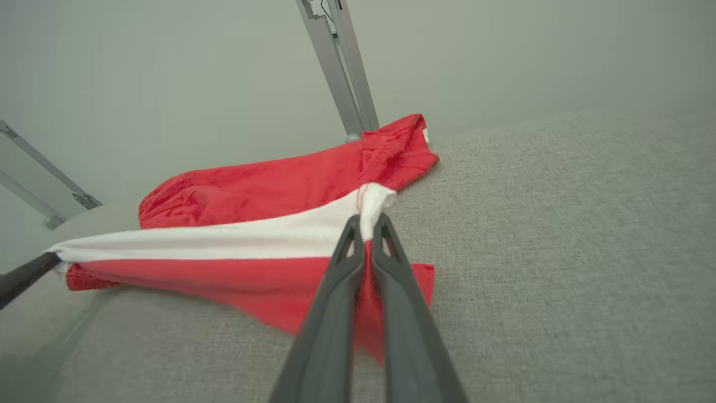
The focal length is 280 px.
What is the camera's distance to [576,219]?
6.63 inches

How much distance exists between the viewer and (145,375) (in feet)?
0.574

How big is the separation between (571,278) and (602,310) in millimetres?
20

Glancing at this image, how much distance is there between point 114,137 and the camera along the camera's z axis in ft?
2.348

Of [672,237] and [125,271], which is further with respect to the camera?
[125,271]

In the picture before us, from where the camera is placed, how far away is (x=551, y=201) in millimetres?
183

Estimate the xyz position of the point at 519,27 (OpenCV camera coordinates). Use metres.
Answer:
(0.248, -0.268, 0.418)

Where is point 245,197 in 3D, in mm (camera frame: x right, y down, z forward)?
(-105, -3, 257)

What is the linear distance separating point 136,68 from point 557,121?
752 mm

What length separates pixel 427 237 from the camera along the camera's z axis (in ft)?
0.624

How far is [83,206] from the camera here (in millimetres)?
960

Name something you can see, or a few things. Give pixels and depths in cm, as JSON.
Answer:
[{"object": "metal frame post", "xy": [338, 67], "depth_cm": 51.0}]

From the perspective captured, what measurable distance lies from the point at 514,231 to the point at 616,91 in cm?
48.6

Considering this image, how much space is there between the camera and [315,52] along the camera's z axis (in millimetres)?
495

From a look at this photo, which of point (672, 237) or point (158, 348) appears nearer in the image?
point (672, 237)

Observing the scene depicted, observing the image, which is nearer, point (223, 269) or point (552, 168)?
point (223, 269)

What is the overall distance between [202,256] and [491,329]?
0.186 meters

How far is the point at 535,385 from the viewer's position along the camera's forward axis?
0.117m
